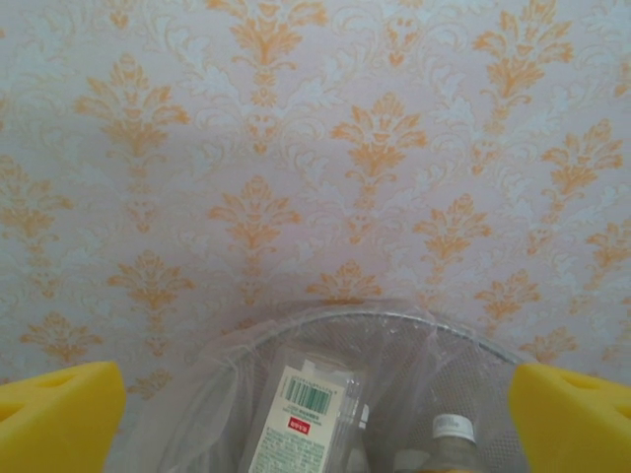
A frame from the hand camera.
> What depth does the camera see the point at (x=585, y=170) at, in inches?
10.3 inches
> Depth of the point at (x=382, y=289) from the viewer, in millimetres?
304 millimetres
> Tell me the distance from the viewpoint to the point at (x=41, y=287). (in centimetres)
27.2 centimetres
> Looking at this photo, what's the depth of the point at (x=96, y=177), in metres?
0.231 metres
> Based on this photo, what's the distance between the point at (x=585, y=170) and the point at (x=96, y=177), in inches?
12.5 inches
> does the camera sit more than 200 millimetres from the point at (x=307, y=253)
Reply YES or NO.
YES
